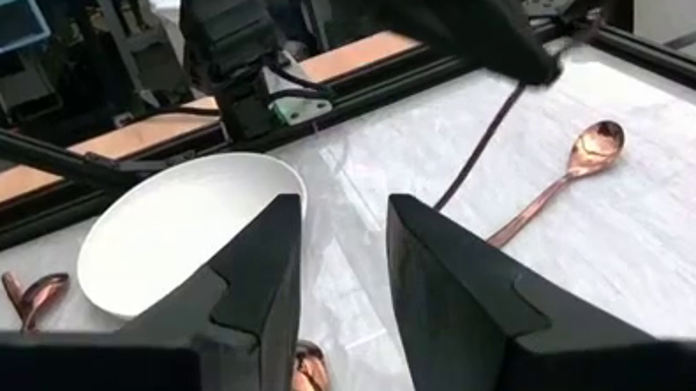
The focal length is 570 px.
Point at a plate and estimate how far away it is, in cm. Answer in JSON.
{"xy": [177, 217], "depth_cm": 51.4}
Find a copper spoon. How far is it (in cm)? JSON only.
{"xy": [310, 372], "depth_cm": 34.1}
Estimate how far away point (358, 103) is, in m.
0.600
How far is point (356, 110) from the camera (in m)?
0.604
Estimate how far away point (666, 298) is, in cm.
32.9
